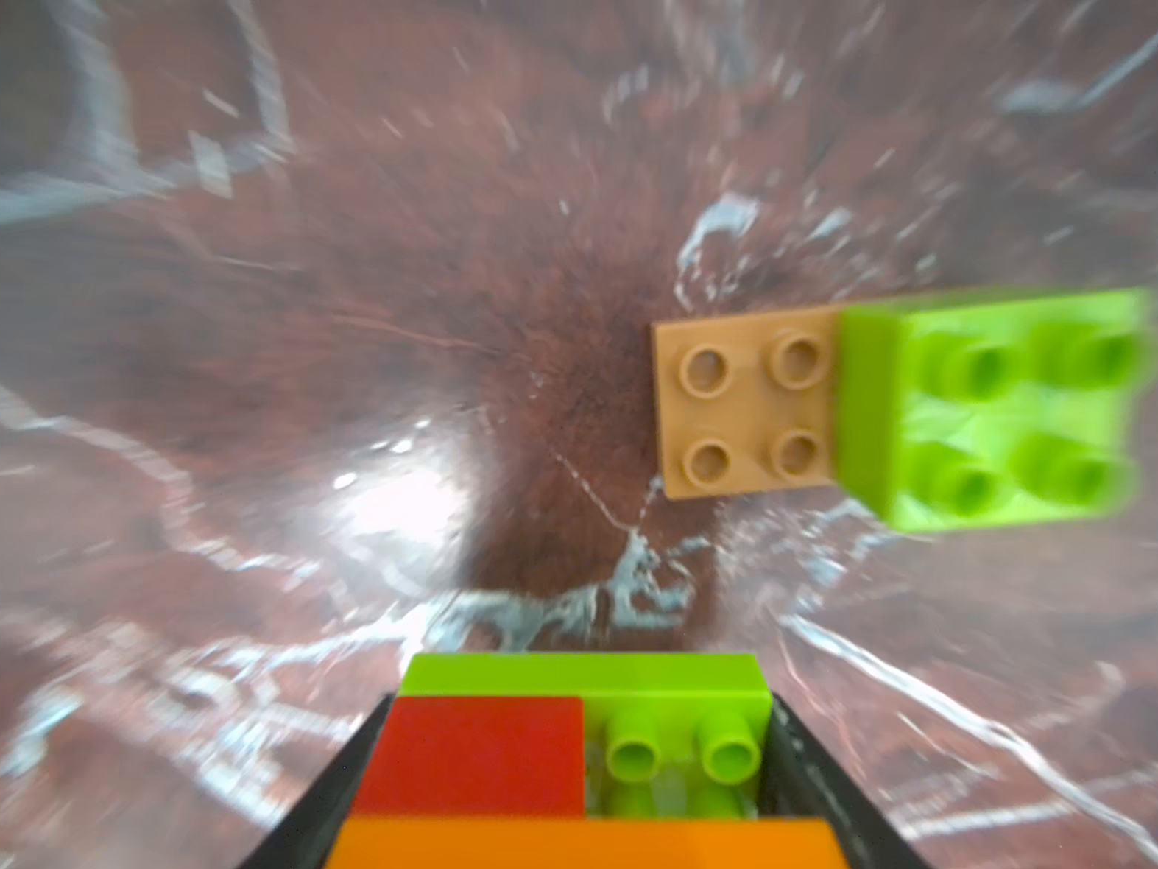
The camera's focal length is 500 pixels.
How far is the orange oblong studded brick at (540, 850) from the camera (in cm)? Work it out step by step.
Actual span ~ 6.4 cm
Edges: (333, 850), (840, 850)
Apparent span = 840 - 333 = 507 px
Depth = focal length * actual span / apparent span = 500 * 6.4 / 507 = 6.3 cm
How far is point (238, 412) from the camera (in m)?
0.105
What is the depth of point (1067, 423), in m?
0.072
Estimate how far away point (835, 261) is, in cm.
9.5
